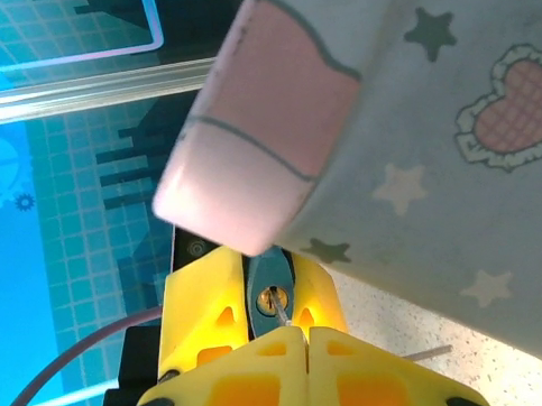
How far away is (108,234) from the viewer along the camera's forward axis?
2.527ft

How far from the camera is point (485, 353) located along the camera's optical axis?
0.238 meters

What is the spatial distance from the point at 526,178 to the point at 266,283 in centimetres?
7.0

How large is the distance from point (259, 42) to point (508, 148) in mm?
37

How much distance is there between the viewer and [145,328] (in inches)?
7.56

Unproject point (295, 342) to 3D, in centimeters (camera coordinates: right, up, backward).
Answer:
(0.5, -2.6, -8.3)

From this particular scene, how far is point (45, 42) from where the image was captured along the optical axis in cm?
68.7

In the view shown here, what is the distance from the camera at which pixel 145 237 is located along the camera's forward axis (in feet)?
2.539

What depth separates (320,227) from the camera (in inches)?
2.53

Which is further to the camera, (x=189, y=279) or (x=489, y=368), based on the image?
(x=489, y=368)

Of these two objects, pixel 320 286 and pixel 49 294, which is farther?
pixel 49 294

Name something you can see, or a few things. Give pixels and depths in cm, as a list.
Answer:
- tin (470, 114): 5.8 cm
- padlock (269, 304): 11.5 cm

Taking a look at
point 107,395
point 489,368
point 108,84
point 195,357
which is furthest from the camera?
point 108,84

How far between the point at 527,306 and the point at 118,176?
0.792 metres

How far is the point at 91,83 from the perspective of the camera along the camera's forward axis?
79.7 centimetres

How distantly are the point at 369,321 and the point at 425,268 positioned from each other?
0.392m

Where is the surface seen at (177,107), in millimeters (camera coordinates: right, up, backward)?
(-174, 181, -833)

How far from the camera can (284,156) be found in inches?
2.29
